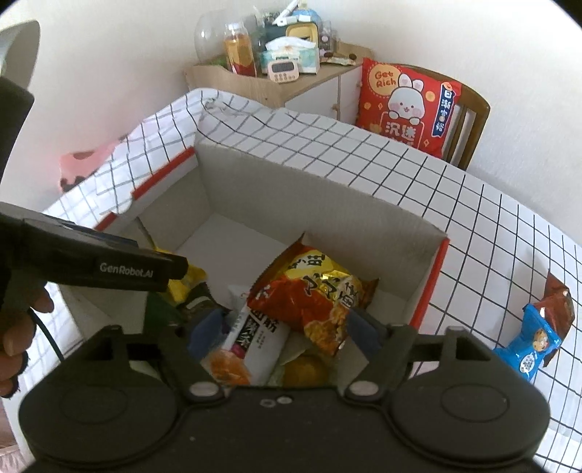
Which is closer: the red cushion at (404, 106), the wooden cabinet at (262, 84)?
the wooden cabinet
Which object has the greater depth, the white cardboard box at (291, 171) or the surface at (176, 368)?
the white cardboard box at (291, 171)
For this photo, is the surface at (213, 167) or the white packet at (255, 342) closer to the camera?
the white packet at (255, 342)
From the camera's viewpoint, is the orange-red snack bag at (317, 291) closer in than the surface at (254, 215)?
yes
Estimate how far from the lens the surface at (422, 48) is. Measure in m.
0.672 meters
